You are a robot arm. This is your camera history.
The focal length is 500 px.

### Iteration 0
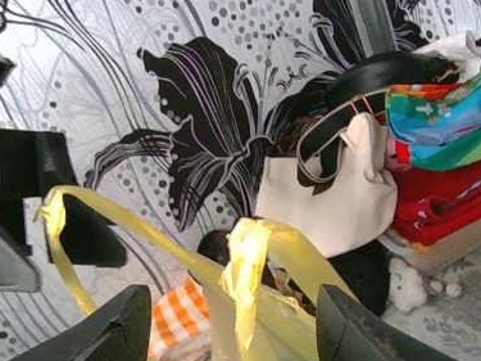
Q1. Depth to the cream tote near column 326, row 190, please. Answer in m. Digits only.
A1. 0.863

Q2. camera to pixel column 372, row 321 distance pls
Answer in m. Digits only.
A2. 0.105


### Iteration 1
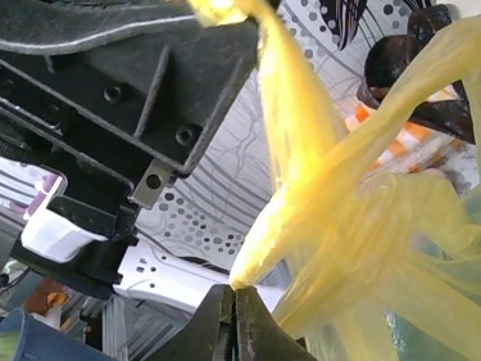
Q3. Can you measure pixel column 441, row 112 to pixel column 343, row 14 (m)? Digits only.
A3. 0.210

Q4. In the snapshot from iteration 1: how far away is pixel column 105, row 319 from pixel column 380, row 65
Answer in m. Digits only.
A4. 0.867


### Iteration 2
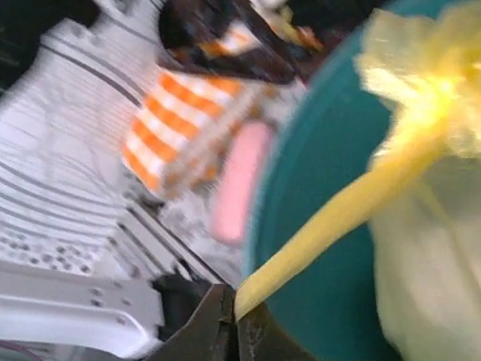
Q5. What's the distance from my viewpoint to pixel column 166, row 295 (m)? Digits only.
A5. 0.462

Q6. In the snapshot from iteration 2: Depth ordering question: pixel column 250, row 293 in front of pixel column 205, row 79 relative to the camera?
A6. Yes.

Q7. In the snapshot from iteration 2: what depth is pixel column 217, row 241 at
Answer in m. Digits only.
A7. 0.662


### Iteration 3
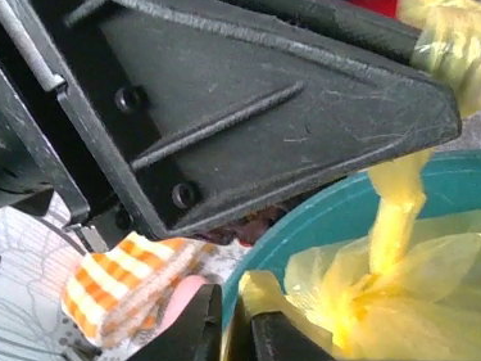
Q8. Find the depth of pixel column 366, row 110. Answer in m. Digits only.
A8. 0.108

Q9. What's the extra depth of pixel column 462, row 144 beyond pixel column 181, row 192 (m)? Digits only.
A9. 0.473

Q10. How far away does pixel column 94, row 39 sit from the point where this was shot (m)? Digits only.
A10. 0.123

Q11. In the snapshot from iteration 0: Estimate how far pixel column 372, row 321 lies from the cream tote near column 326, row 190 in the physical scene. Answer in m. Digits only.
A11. 0.767

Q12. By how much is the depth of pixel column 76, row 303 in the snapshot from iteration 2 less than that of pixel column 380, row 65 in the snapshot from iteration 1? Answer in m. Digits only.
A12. 0.373

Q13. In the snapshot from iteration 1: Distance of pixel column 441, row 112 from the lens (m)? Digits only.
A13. 0.677

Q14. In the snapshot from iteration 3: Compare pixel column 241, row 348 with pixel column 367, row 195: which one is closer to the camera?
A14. pixel column 241, row 348

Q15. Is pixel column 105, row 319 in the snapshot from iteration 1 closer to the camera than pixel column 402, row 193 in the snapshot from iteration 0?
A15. No.

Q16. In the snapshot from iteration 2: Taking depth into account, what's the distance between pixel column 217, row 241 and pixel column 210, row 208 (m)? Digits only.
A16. 0.055

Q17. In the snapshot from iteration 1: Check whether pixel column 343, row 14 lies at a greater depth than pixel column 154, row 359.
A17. Yes.

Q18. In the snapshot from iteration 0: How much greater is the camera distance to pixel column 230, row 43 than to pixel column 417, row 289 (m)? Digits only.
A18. 0.119

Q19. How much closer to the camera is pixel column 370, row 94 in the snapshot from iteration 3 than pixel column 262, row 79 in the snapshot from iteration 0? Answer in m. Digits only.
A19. 0.818

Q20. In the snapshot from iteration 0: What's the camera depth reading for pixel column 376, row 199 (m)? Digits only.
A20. 0.743

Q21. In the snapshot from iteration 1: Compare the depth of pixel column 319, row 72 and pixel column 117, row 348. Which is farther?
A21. pixel column 117, row 348

